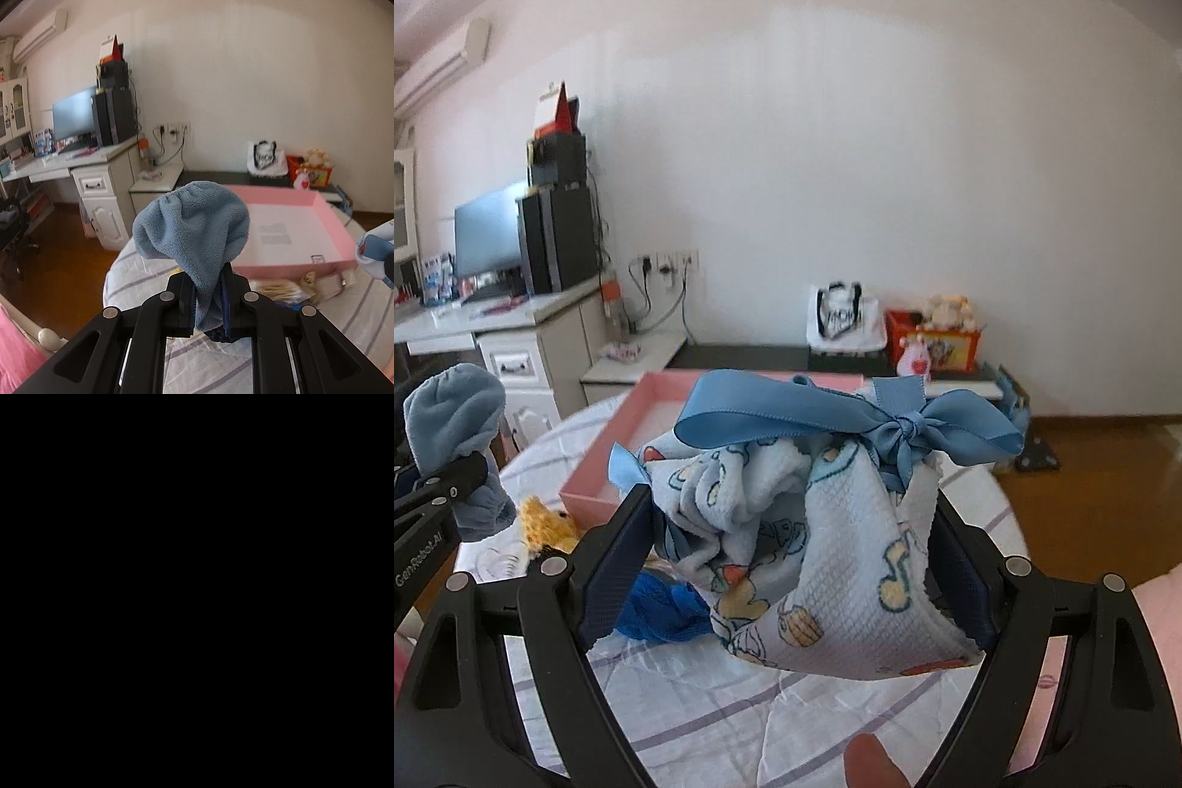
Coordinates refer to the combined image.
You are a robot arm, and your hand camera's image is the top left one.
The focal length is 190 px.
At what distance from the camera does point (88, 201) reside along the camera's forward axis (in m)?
1.314

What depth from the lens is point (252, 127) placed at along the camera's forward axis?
4.920ft

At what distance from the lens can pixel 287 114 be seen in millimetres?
1403

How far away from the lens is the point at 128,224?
140.5 cm

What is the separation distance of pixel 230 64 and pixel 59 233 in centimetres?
229.4

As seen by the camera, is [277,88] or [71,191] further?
[71,191]

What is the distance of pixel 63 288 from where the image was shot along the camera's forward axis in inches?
42.73

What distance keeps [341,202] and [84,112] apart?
2.314 metres

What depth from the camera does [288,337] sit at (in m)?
0.058

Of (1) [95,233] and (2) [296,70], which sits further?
(1) [95,233]

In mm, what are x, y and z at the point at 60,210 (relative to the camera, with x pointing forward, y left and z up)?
(2058, 1798, -130)

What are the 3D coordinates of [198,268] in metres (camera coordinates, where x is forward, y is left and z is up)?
(0.087, 0.000, -0.034)

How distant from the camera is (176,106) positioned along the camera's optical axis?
1.478m

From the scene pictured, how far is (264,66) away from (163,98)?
883mm

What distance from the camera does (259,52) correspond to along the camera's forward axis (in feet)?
3.848

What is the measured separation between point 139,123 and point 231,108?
80.1 centimetres

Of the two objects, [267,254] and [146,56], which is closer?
[267,254]

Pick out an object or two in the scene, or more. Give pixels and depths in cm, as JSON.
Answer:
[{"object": "striped table", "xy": [205, 358], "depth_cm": 17.2}, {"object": "low shelf", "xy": [235, 178], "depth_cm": 141.9}, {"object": "white desk", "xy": [63, 163], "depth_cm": 115.4}, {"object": "open pink box", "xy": [294, 233], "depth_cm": 35.0}, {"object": "fuzzy light-blue fleece cloth", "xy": [191, 224], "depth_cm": 9.4}]
